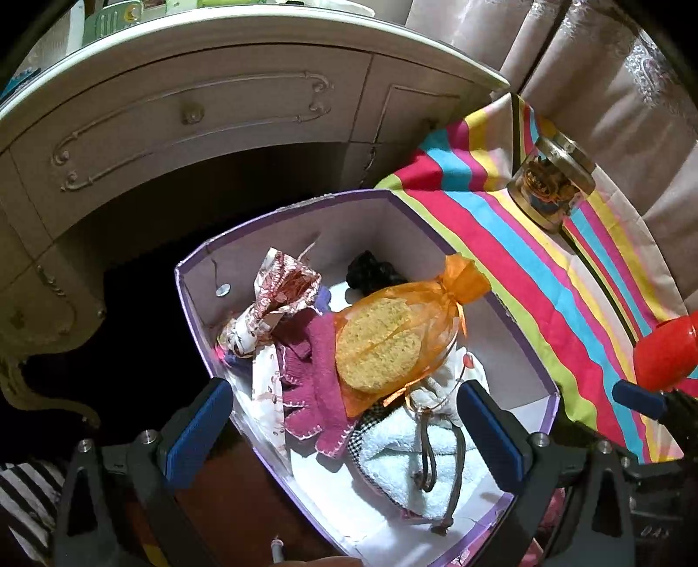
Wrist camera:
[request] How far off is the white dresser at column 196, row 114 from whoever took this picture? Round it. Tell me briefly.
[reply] 0.22 meters from the camera.
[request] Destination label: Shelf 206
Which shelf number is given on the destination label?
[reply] Shelf 206
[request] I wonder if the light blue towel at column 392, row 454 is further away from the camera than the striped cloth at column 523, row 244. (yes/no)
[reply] No
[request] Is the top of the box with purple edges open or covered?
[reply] The top of the box is open.
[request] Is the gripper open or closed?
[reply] The gripper is open.
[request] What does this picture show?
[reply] A gripper reaches over a white box with purple edges holding cloths and an orange mesh bag, beside a pale ornate dresser and a brightly striped cloth.
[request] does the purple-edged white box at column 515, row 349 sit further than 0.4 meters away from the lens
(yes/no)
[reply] No
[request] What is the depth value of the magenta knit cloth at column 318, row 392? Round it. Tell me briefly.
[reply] 0.23 meters.
